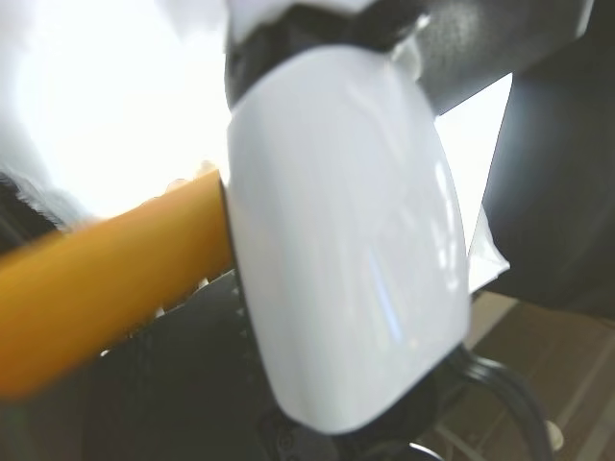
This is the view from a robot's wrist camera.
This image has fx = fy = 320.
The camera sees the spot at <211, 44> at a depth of 21.4cm.
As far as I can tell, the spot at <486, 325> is 195.3cm from the camera.
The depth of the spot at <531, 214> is 61.7cm.
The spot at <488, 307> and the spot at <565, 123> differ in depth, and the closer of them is the spot at <565, 123>.
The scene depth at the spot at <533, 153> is 51.8cm.
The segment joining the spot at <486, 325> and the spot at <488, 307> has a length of 10.8cm.
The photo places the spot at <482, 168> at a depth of 50.9cm.
